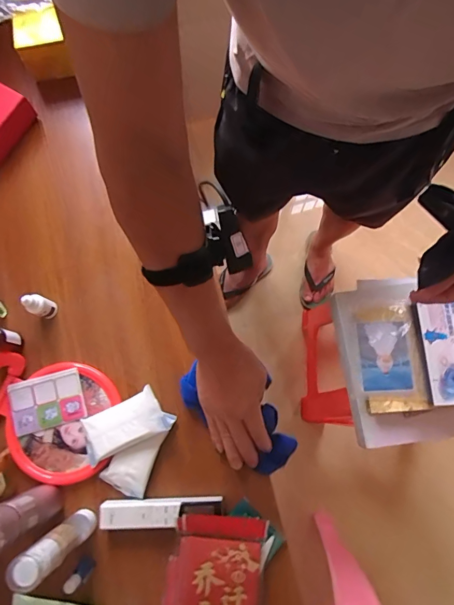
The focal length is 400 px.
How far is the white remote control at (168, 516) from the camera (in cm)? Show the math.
Edge pixels: (98, 516), (222, 511)
True span across the line of sight ≈ 15.2 cm
Span in the image = √((222 − 98)² + (516 − 511)²) = 124 px
Distance from the camera = focal length × true span / span in the image = 400 × 15.2 / 124 = 49.0 cm
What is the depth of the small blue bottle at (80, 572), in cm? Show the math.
Edge pixels: (91, 557), (66, 595)
True span across the line of sight ≈ 5.4 cm
Span in the image = √((91 − 66)² + (595 − 557)²) = 45 px
Distance from the camera = focal length × true span / span in the image = 400 × 5.4 / 45 = 48.0 cm
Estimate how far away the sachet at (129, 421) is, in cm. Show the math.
Edge pixels: (89, 463), (175, 416)
True span across the line of sight ≈ 12.5 cm
Span in the image = √((175 − 89)² + (463 − 416)²) = 98 px
Distance from the camera = focal length × true span / span in the image = 400 × 12.5 / 98 = 51.0 cm
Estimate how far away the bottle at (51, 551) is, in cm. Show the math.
Edge pixels: (9, 588), (91, 510)
True span across the line of sight ≈ 12.4 cm
Span in the image = √((91 − 9)² + (588 − 510)²) = 113 px
Distance from the camera = focal length × true span / span in the image = 400 × 12.4 / 113 = 43.9 cm
